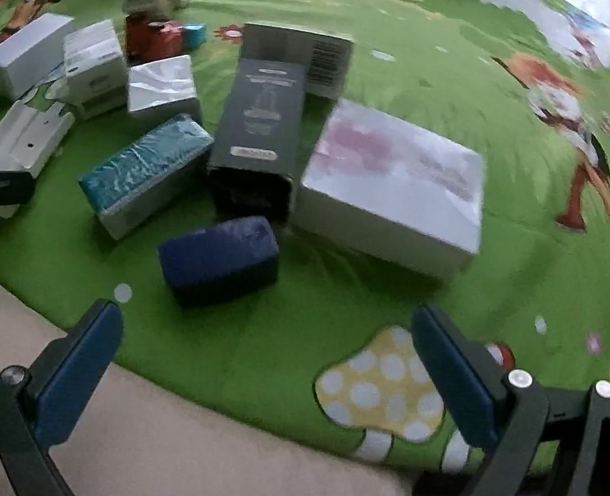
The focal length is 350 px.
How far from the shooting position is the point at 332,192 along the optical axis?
15.0cm

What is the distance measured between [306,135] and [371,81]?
0.264ft

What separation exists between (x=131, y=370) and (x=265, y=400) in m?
0.06

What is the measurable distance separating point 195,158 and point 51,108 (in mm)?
145

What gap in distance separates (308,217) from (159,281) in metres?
0.08

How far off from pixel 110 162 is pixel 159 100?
1.74 inches

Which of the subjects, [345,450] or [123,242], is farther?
[123,242]

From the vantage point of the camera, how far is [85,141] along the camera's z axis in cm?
18.5

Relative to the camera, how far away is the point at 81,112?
7.19 inches

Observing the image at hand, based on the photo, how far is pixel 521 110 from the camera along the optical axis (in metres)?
0.25

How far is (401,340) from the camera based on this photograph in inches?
6.27

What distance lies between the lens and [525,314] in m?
0.17

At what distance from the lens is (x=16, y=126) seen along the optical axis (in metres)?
0.17

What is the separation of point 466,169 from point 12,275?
251 mm

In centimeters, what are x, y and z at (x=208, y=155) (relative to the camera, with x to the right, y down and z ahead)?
(-4.9, -4.6, 16.8)

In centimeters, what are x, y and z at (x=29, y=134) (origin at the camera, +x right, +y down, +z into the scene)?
(-18.8, -7.2, 17.7)

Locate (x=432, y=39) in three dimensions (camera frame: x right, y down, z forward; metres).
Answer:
(0.132, -0.198, 0.285)

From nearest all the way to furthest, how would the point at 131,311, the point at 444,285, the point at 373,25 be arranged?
the point at 131,311 < the point at 444,285 < the point at 373,25

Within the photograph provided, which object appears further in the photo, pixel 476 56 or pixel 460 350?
pixel 476 56

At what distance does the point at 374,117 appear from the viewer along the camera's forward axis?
0.17 meters

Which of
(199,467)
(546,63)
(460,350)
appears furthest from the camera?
(546,63)

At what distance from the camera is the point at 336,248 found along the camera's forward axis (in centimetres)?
17.5

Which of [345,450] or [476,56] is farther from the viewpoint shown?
[476,56]
